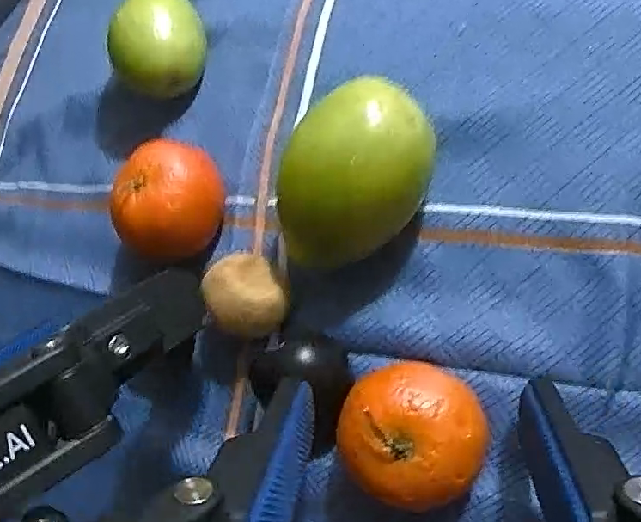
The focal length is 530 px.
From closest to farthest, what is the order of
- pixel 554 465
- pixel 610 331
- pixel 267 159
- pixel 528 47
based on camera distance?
pixel 554 465, pixel 610 331, pixel 528 47, pixel 267 159

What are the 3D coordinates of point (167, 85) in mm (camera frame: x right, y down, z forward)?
(-57, -62, 179)

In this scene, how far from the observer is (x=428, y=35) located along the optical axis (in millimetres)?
154

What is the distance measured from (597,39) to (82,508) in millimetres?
250

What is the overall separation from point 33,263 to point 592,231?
0.226 m

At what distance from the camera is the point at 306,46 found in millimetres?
174

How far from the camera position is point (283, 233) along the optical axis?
140mm

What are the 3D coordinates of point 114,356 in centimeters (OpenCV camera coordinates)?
(-4.6, 2.1, 11.0)

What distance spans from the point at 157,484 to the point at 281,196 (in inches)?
4.34

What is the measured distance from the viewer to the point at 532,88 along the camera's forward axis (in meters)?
0.136

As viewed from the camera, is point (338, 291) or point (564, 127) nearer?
point (564, 127)

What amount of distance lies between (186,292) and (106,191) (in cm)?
9.1

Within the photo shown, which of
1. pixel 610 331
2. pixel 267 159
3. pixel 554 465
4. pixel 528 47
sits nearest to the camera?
pixel 554 465

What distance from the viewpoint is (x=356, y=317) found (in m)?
0.147

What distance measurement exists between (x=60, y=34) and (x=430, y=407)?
27.6cm

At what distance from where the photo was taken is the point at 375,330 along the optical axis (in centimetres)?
14.3

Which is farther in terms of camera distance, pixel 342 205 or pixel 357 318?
pixel 357 318

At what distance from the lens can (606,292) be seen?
4.66 inches

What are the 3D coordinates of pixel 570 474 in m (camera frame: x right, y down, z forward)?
(0.040, 0.036, 0.075)

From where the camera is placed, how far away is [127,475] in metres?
0.174

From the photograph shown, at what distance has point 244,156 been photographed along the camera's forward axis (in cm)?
17.6

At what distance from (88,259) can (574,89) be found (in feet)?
0.612

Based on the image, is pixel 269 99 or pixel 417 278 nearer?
pixel 417 278
